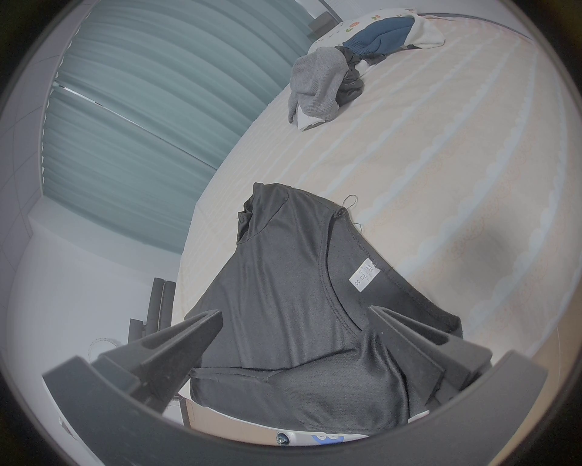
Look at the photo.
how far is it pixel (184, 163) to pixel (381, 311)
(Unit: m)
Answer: Pixel (184, 163) and pixel (381, 311) are 1.84 meters apart.
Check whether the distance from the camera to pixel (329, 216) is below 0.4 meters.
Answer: yes
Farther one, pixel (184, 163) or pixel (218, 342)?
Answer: In terms of distance to the camera, between pixel (184, 163) and pixel (218, 342) the larger belongs to pixel (184, 163).
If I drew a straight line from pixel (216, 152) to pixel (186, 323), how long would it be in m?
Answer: In the real scene, pixel (216, 152) and pixel (186, 323) are separated by 1.68 meters, point to point.
